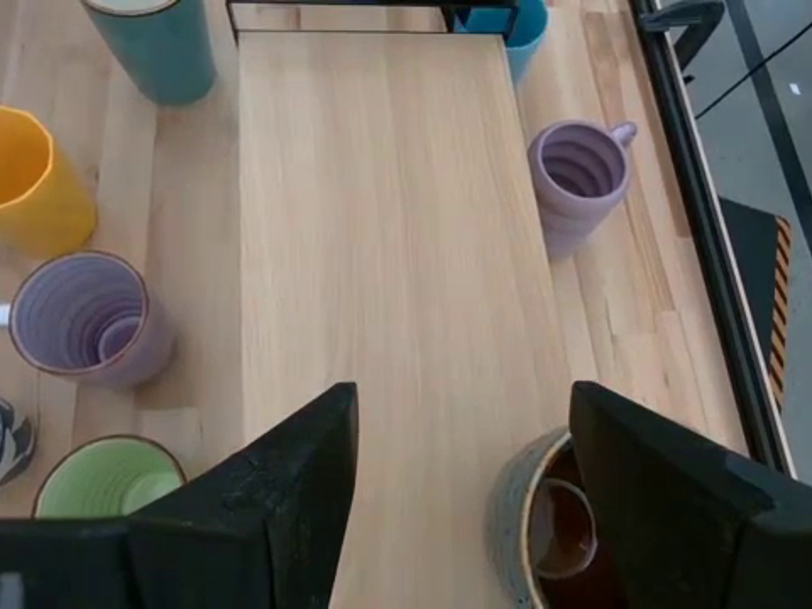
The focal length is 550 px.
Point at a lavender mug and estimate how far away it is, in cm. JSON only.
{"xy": [579, 158], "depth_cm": 47.5}
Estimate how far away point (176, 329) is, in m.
0.462
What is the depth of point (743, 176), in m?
1.664
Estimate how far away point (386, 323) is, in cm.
33.3
